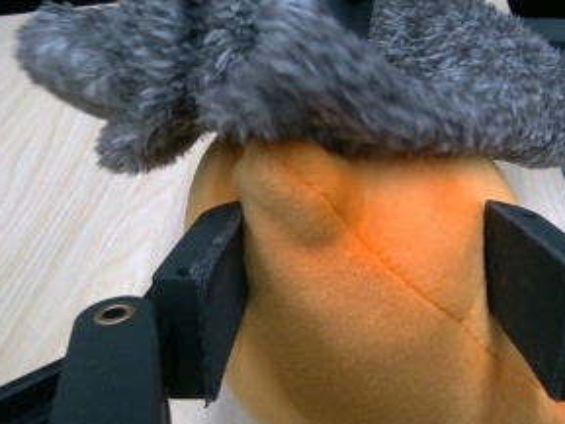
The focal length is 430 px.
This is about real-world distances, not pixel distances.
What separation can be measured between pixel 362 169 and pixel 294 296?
2.9 centimetres

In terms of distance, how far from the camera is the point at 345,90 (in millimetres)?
74

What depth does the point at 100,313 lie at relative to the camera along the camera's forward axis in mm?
68

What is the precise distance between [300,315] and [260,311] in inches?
0.40

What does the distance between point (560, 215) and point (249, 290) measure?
18.5 cm

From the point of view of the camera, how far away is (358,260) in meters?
0.08

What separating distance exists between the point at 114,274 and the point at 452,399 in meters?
0.20

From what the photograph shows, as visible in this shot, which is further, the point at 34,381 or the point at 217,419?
the point at 217,419

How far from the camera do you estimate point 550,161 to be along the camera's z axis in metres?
0.13

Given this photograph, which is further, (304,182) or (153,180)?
(153,180)

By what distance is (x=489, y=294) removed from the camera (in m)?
0.09

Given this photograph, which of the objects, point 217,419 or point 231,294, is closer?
point 231,294

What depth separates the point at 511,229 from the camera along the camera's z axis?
0.08m

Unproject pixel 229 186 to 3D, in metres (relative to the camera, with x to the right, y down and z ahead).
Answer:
(-0.012, -0.006, 0.098)

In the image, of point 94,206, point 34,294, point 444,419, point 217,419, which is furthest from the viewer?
point 94,206

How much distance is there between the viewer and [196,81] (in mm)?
95

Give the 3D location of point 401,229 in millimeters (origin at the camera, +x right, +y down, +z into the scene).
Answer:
(28, 4, 98)

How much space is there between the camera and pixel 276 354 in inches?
3.62

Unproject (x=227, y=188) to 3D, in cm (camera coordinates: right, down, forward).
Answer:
(-1.2, -0.5, 9.9)

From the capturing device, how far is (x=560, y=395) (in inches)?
2.75

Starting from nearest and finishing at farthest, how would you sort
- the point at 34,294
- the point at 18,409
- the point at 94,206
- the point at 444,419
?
1. the point at 18,409
2. the point at 444,419
3. the point at 34,294
4. the point at 94,206

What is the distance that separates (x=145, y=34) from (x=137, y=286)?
16.6 centimetres

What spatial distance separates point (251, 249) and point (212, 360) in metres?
0.02
